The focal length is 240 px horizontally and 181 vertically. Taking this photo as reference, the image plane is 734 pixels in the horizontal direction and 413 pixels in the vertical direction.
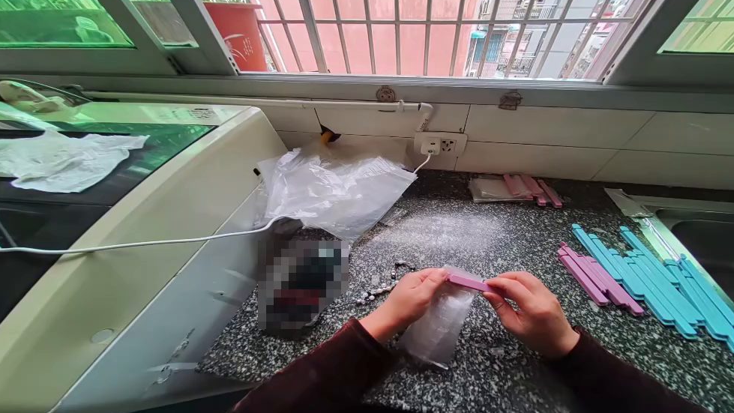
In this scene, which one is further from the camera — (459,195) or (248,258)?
(459,195)

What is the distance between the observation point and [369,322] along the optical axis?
254mm

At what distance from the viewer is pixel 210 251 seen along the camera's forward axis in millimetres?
378

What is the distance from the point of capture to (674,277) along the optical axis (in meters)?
0.287

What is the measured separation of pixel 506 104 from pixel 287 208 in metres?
0.486

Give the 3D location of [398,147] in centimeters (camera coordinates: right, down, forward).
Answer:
(7.7, -17.8, 56.0)

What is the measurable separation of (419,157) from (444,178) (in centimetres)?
10.0

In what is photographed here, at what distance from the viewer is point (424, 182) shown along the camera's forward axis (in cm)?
57.8

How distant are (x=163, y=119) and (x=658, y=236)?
35.31 inches

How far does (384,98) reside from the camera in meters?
0.505

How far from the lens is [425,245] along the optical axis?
415 mm

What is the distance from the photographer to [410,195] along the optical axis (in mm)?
546

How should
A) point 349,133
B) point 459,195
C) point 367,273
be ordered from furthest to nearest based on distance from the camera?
point 349,133 > point 459,195 > point 367,273

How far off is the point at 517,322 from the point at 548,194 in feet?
1.307

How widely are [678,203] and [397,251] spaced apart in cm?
61.7

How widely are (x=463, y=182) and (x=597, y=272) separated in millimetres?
353

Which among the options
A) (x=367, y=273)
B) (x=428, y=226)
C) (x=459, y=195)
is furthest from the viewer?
(x=459, y=195)

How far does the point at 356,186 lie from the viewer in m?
0.474

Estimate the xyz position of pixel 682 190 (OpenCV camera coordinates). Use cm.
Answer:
(74.4, -5.7, 45.7)

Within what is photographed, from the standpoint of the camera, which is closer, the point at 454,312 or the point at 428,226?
the point at 454,312

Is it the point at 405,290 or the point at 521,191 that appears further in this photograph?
the point at 521,191

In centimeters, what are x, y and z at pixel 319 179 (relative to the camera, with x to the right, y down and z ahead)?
(-8.5, -6.5, 46.8)

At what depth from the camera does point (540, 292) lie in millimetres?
221
